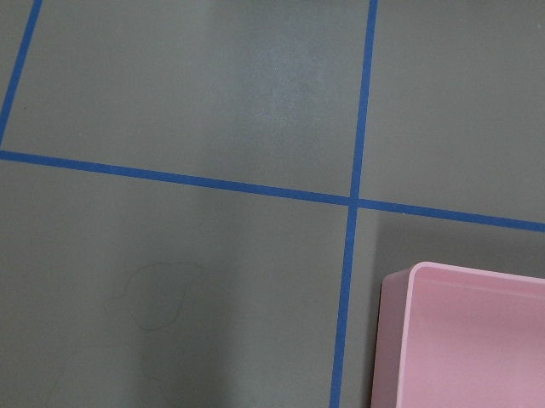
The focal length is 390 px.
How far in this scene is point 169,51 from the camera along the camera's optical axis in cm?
46.4

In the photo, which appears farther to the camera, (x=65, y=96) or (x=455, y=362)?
(x=65, y=96)

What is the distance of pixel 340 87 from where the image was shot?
0.464m

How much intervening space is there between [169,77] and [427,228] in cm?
34.1

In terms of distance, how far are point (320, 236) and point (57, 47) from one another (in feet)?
1.235

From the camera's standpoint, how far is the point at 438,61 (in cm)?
47.5

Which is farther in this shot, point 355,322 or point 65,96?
point 65,96

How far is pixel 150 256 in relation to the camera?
0.421m

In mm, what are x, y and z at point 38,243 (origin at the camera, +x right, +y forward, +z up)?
(-250, 419, -44)

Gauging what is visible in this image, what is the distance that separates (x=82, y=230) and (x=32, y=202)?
0.063 metres

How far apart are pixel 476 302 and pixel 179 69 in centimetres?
42.3

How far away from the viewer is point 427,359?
41.1 cm

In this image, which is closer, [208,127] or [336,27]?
[208,127]

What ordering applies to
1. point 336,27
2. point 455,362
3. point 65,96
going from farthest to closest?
point 336,27, point 65,96, point 455,362

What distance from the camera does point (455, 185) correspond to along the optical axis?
1.470 ft

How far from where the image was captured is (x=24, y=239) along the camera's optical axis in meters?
0.419

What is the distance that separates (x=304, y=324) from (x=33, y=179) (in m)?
0.333

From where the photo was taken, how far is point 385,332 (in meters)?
0.380

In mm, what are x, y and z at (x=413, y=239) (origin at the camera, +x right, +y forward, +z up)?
(155, 435, -40)

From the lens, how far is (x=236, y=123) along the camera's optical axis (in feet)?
1.480

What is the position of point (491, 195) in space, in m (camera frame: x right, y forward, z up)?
(0.248, 0.447, 0.008)

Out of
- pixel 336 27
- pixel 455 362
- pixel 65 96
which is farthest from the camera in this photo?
pixel 336 27

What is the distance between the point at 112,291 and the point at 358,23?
0.420 m
